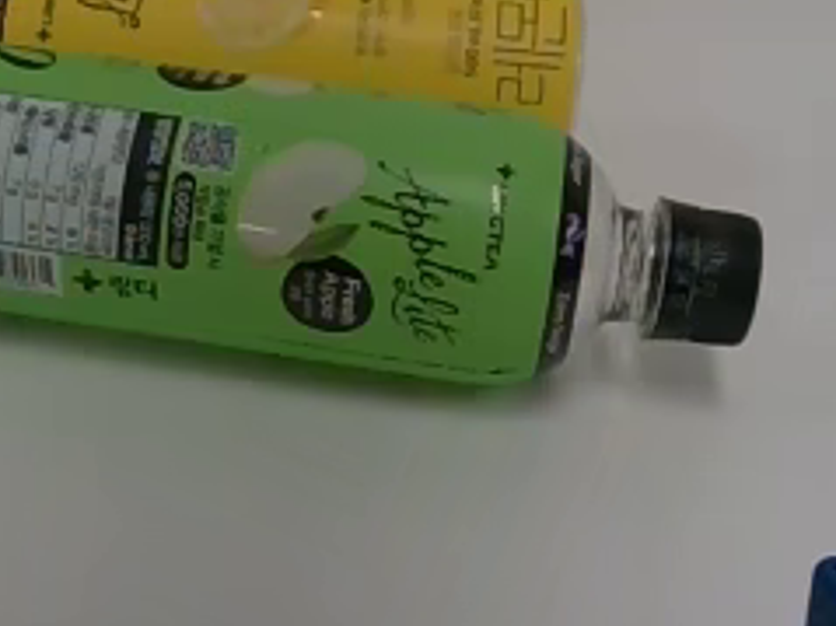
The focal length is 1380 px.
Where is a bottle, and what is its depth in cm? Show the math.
Position in the image: (106, 194)
Edges: (277, 351), (317, 88)
Size in the image = √((317 − 277)² + (351 − 88)²) = 266 px
True size ≈ 5.9 cm
Distance from the camera = focal length × true size ÷ size in the image = 1380 × 5.9 ÷ 266 = 30.6 cm
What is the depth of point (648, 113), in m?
0.476
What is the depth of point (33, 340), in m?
0.328
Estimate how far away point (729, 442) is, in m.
0.308
